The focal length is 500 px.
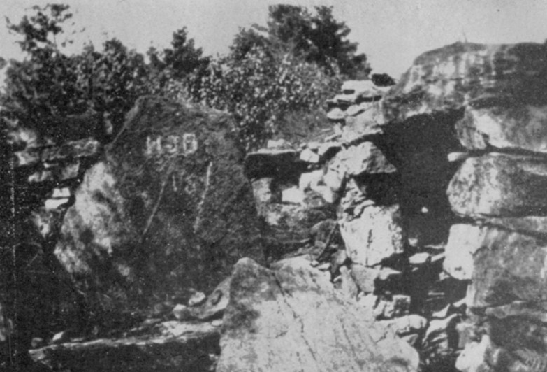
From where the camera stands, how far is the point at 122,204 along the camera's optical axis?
3160 mm

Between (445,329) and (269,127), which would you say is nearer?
(445,329)

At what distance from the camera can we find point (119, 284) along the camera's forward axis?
3.13 metres

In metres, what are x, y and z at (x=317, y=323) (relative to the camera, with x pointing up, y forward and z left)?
(-0.71, 2.62, -0.23)

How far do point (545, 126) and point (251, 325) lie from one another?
5.94ft

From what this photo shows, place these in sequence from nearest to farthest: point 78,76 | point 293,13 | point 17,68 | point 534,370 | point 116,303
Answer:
point 534,370
point 116,303
point 17,68
point 78,76
point 293,13

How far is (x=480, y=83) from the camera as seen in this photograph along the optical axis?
2856mm

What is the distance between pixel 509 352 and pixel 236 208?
69.1 inches

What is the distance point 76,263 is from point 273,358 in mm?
1443

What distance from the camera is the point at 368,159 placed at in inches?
134

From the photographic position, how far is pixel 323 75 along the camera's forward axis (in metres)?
12.4

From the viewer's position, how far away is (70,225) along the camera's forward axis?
10.4 feet

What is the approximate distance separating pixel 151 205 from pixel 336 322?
4.49 ft

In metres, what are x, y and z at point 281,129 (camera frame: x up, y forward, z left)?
(1.15, 10.12, -0.17)

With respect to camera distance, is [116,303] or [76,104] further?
[76,104]

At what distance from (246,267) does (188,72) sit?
1049 centimetres

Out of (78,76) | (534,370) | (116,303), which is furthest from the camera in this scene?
(78,76)

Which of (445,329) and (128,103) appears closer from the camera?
(445,329)

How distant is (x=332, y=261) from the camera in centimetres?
355

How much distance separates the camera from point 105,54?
9525 mm

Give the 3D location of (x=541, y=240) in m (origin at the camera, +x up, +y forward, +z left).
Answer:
(-0.27, 2.53, -1.35)

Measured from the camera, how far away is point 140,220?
3.17m

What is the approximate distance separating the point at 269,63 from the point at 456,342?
8.88 meters
